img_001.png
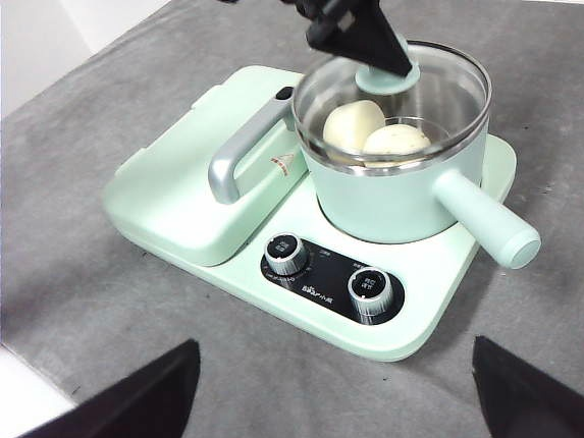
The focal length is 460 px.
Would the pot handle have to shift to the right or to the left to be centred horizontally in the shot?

Left.

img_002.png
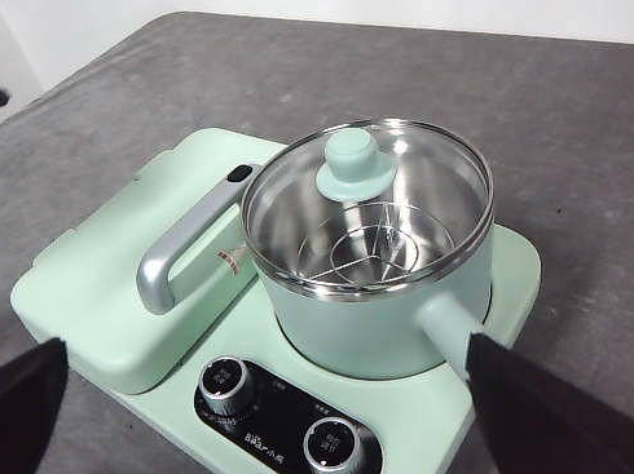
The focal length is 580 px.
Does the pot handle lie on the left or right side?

Left.

